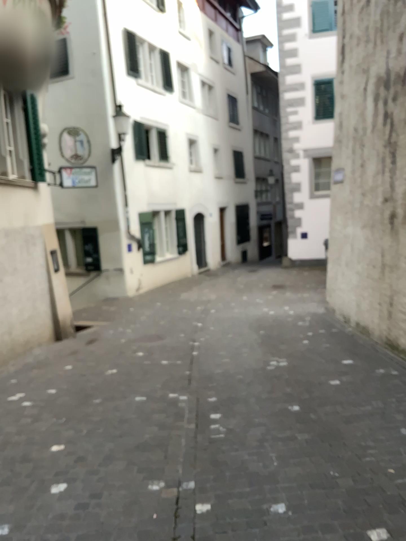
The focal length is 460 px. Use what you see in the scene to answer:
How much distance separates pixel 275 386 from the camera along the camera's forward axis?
4.59m

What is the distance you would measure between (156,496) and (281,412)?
1545 millimetres

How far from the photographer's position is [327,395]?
421cm

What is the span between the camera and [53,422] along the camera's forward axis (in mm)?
3953

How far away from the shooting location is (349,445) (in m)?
3.13

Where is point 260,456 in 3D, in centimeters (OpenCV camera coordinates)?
(39, 130, 309)

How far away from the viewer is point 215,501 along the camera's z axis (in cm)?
258

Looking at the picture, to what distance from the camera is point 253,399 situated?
14.0 ft

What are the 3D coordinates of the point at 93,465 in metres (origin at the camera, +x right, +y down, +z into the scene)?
(-0.74, 1.37, 3.11)

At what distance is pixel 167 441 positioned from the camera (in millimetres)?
3465

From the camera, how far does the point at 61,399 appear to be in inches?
181

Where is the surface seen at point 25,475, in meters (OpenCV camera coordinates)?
(-1.16, 1.39, 2.99)

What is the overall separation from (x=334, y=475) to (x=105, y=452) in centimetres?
160

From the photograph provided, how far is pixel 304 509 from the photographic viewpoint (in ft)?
7.89
